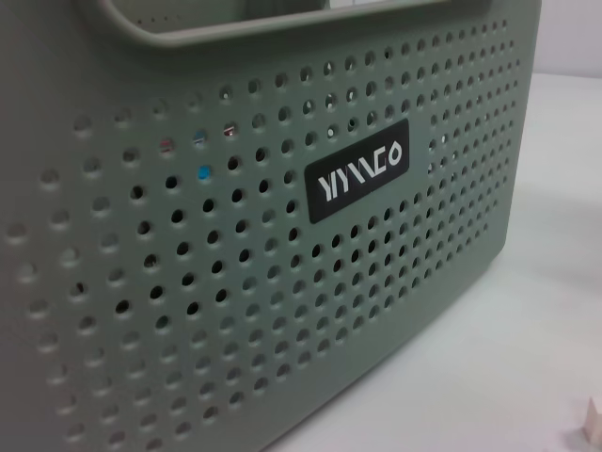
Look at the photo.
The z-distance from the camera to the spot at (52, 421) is 15cm.
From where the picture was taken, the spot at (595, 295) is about 31cm away.
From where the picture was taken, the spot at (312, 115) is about 18cm away.
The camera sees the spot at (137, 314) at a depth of 16cm.
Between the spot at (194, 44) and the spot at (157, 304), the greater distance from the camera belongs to the spot at (157, 304).
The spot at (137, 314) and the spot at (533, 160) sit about 44cm from each other.
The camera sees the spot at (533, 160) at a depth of 51cm.
